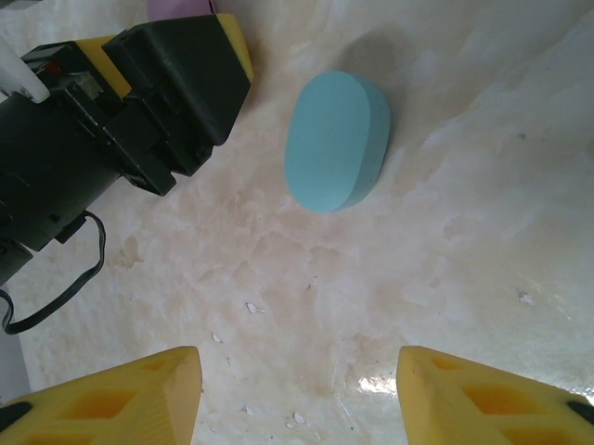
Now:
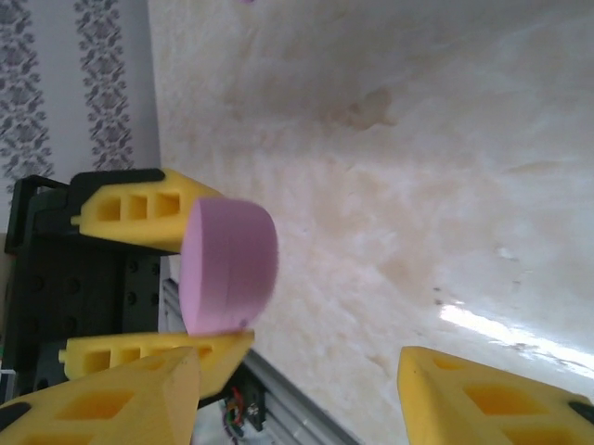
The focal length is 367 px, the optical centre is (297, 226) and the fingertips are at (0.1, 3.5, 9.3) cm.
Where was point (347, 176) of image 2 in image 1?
[131, 305]
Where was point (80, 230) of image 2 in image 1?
out of view
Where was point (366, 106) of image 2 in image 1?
[127, 250]
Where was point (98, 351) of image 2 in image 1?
out of view
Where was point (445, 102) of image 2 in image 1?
[160, 240]
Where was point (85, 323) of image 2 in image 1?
out of view
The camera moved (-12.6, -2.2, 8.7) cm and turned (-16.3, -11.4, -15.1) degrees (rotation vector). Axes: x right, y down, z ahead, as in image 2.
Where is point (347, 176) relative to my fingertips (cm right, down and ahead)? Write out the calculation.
In image 1: (131, 305)
Lens distortion: small
Corrected for the turn = (131, 305) rotated by (16.3, 11.4, 15.1) degrees = (213, 165)
Disparity in x = 213 − 347 = -134 px
Pixels from centre = 213 − 297 = -84 px
Depth = (focal length × move right − pixels from centre × move ahead) ÷ disparity = (367 × (-12.6) − (-84) × 8.7) ÷ (-134) = (-4624.2 − (-730.8)) ÷ (-134) = -3893.4 ÷ (-134) = 29.1 cm
Right of the camera = (x − centre x) × depth ÷ focal length = (347 − 297) × 29.1 ÷ 367 = 4.0 cm
Down from the camera = (y − centre y) × depth ÷ focal length = (176 − 226) × 29.1 ÷ 367 = -4.0 cm
From the fingertips = (right, down, depth) − fingertips = (4.0, -4.0, 29.1) − (0.1, 3.5, 9.3) = (3.9, -7.5, 19.8) cm
Would closing now pinch that exact spot? no
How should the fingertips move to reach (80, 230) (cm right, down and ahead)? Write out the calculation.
In image 1: out of view, so can't triangulate
Depth ≈ 14.0 cm
Right of the camera = (x − centre x) × depth ÷ focal length = (80 − 297) × 14.0 ÷ 367 = -8.3 cm
Down from the camera = (y − centre y) × depth ÷ focal length = (230 − 226) × 14.0 ÷ 367 = 0.2 cm
From the fingertips = (right, down, depth) − fingertips = (-8.3, 0.2, 14.0) − (0.1, 3.5, 9.3) = (-8.4, -3.3, 4.7) cm
Would closing now pinch that exact spot? no
